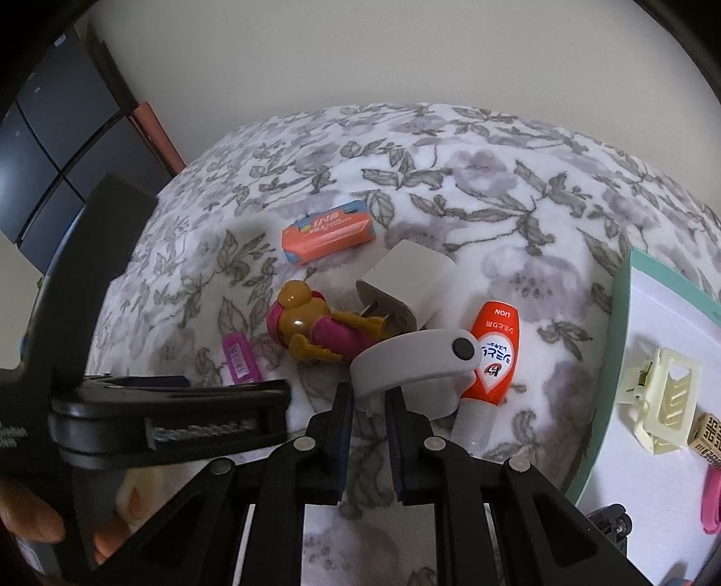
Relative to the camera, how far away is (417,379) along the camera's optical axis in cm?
9.9

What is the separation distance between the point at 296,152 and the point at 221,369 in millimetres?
313

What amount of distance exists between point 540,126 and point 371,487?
0.413 meters

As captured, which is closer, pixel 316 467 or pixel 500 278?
pixel 316 467

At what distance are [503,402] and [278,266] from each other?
18.8 centimetres

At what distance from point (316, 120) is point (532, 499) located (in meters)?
0.545

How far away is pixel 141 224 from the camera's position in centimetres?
7.1

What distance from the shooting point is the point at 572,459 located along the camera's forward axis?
0.097 meters

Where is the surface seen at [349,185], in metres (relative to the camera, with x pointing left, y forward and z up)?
(0.015, 0.249, 0.129)

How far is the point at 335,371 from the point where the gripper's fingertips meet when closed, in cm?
3.5

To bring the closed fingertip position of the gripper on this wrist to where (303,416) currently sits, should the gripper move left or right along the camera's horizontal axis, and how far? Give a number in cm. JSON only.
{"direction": "left", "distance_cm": 3.7}

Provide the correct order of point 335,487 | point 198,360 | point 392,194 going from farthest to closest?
1. point 392,194
2. point 198,360
3. point 335,487

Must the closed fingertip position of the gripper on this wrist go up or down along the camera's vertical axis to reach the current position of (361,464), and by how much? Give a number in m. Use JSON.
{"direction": "down", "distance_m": 0.038}

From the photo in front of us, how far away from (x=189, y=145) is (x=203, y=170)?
2.781 feet

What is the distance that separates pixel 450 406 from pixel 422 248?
0.089 m

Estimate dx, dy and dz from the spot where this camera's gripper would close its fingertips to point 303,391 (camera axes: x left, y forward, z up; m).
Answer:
(0.038, 0.028, -0.007)

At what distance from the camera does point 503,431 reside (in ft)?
0.385

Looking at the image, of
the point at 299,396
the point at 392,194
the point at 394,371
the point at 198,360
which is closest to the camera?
the point at 394,371

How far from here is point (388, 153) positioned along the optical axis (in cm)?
26.2

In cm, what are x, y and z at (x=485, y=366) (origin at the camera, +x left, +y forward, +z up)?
(-5.6, 11.9, -2.3)

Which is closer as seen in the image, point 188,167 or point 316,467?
point 316,467

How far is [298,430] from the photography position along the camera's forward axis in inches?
5.72

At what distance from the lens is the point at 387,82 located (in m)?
0.338

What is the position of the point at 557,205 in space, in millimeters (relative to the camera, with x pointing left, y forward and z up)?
(-156, 172, 91)

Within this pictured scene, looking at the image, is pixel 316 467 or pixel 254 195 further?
pixel 254 195

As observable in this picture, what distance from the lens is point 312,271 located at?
0.667ft

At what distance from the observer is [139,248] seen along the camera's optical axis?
14.47 inches
